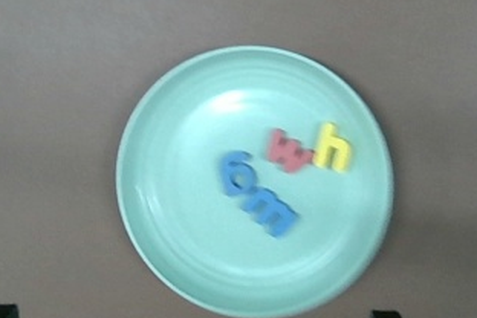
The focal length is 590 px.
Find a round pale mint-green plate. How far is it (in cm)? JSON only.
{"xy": [253, 262], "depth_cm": 45.5}
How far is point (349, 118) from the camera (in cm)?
43.1
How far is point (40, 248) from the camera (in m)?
0.48
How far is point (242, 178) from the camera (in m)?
0.45
